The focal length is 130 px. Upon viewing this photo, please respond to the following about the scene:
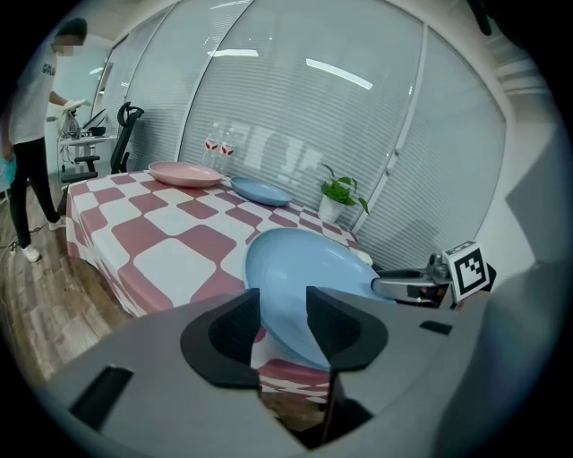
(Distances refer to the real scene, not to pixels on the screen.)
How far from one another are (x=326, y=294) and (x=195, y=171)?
1.953 feet

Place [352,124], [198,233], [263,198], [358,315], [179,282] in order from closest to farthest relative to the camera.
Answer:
[358,315] < [179,282] < [198,233] < [263,198] < [352,124]

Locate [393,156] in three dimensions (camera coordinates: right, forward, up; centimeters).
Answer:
(49.8, 47.9, 32.3)

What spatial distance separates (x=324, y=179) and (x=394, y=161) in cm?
34.8

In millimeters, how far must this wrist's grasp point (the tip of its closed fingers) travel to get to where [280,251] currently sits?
111

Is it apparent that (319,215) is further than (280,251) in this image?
Yes

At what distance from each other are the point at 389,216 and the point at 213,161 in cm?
88.9

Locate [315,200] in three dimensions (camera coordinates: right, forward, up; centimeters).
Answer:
(15.0, 64.6, 12.5)

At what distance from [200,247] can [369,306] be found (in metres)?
0.20

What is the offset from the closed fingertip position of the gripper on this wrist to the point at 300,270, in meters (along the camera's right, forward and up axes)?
(0.016, 0.098, -0.018)

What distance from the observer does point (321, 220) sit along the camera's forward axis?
53.8 centimetres

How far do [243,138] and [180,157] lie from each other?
1.437 feet

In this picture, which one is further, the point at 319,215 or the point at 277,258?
the point at 319,215

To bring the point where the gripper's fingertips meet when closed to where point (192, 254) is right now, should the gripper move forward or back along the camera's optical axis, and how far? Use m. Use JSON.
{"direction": "forward", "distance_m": 0.048}

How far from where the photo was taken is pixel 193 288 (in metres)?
0.12

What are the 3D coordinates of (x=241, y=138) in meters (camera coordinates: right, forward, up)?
(-0.215, 0.578, 0.434)

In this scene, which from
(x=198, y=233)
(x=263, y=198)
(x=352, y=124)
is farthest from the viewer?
(x=352, y=124)

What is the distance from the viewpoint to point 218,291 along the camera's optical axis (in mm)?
132

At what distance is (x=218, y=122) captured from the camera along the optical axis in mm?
552

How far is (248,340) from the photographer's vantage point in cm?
7.3

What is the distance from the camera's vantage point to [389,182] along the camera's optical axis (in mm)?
531

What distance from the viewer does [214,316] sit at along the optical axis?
2.07 inches

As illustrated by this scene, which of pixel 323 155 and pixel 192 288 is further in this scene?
pixel 323 155

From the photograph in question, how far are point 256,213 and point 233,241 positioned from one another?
0.495ft

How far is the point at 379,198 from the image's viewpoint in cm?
56.8

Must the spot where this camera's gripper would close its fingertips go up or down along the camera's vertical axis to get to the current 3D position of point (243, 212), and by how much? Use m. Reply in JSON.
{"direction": "up", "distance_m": 0.088}

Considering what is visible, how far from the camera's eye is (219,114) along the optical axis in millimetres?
533
